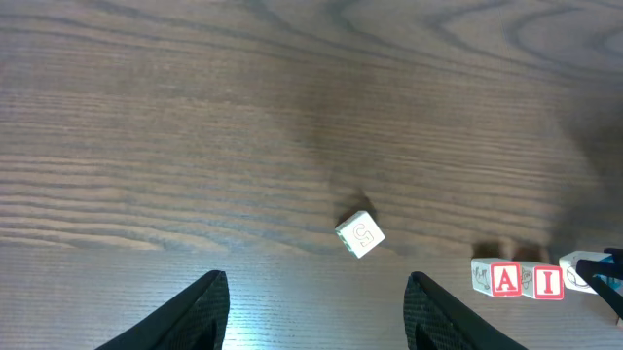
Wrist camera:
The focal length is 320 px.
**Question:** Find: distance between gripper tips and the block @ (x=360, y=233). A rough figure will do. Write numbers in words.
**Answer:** One hundred eighty-nine millimetres.

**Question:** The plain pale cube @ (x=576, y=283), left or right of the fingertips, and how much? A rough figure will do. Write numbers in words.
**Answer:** Right: two hundred fifty-one millimetres.

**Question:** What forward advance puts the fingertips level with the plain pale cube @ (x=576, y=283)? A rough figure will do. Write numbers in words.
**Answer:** One hundred fifty-two millimetres.

